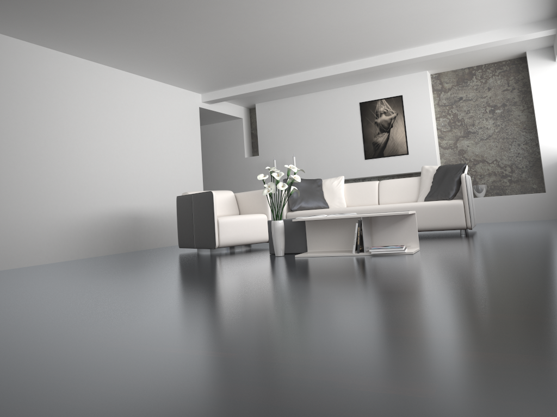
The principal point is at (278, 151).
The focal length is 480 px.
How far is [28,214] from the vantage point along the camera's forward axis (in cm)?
518

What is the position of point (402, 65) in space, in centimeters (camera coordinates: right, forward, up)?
(193, 744, 133)

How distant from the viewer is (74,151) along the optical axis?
581 centimetres

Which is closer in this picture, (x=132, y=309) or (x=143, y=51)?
(x=132, y=309)

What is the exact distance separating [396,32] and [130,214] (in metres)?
4.23

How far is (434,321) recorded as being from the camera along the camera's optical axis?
5.04ft

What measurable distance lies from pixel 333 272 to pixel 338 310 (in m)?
1.11

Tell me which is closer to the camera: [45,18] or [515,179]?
[45,18]

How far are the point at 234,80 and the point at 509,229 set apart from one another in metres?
4.43

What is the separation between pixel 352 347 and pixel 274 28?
4674mm

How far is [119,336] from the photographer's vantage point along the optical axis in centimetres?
164

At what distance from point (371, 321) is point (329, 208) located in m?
4.28

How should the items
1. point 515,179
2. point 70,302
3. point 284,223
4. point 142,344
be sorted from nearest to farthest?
point 142,344, point 70,302, point 284,223, point 515,179

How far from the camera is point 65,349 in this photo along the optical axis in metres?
1.52

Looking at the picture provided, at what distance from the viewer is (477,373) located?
41.6 inches

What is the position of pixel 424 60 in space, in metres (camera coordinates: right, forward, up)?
(2.05, 6.75, 1.28)

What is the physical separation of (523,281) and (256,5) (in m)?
3.70

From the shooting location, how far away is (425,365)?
113 cm

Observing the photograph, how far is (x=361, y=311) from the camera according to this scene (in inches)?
69.5

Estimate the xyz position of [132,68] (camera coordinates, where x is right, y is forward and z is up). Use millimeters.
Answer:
(-2023, 6636, 1144)

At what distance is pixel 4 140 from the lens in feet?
16.5

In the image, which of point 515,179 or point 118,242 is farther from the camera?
point 515,179

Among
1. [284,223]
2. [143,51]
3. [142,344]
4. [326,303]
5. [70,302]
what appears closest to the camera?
[142,344]
